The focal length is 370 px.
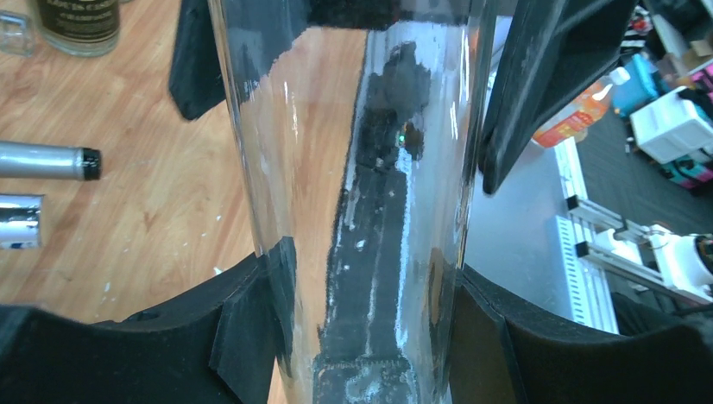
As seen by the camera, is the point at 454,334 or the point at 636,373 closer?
the point at 636,373

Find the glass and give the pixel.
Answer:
[337, 123]

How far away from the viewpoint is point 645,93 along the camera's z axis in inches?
123.97

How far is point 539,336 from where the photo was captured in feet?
0.20

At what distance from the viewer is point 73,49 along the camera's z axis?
1.384ft

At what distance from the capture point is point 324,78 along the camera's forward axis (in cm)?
7.2

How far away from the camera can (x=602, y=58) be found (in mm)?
111

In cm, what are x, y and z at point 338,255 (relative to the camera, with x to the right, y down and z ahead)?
(-0.4, 1.2, 8.5)

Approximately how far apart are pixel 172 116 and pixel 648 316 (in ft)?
4.36

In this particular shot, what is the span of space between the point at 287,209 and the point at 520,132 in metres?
0.05

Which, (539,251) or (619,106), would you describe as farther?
(619,106)

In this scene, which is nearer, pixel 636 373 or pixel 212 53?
pixel 636 373

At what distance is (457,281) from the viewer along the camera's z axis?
3.99 inches

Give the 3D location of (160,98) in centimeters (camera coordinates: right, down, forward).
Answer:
(-23.9, -12.6, 45.9)

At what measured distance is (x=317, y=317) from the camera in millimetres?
93

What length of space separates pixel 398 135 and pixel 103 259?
388 mm

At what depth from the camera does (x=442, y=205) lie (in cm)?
8.4

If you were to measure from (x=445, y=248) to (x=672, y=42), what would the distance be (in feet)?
13.89
